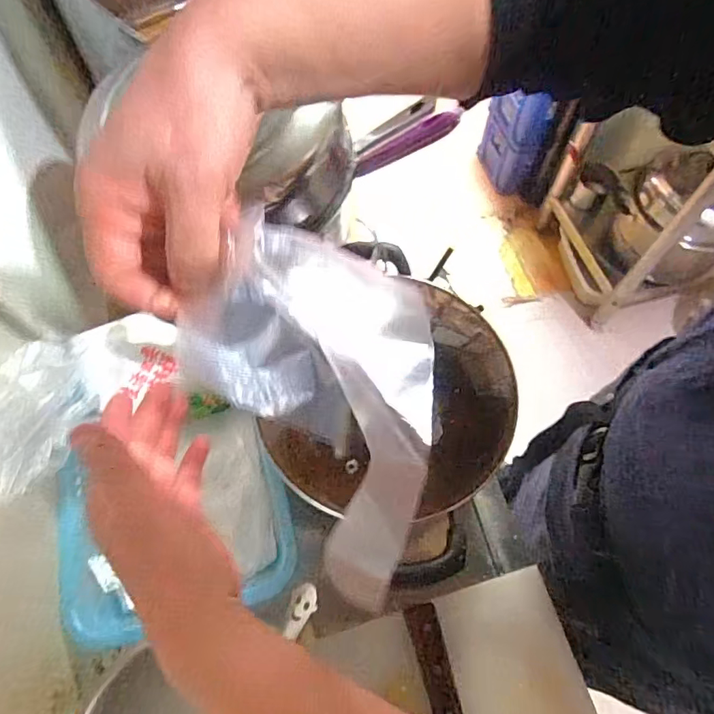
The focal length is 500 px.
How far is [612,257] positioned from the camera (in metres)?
1.577

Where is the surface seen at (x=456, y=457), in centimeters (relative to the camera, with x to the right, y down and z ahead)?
(9.4, 9.5, 47.4)

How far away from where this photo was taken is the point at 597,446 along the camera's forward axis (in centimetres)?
44.1

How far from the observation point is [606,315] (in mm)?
1710

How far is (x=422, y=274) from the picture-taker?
194.3 cm

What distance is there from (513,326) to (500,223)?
445mm

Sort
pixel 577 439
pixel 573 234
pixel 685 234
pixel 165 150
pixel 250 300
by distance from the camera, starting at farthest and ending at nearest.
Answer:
pixel 573 234 → pixel 685 234 → pixel 577 439 → pixel 250 300 → pixel 165 150

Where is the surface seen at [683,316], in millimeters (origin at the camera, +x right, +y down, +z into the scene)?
(1089, -135, 1673)

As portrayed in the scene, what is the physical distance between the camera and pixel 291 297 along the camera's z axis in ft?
0.931

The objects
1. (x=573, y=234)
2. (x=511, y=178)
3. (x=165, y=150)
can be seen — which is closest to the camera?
(x=165, y=150)

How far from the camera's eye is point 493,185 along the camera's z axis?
1906mm

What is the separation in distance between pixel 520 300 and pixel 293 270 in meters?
1.601

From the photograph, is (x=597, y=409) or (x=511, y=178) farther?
(x=511, y=178)

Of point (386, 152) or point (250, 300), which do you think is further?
point (386, 152)

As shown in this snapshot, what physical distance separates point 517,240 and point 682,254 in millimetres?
580

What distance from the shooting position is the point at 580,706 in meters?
0.475

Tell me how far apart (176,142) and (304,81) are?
0.085 metres

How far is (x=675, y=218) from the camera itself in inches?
51.71

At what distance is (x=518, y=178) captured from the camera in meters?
1.893

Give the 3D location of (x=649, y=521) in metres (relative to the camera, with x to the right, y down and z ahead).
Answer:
(0.200, 0.112, 0.342)

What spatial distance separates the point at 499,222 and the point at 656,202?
2.069ft

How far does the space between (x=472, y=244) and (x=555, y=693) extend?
165.6cm

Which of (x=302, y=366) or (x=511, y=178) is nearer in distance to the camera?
(x=302, y=366)
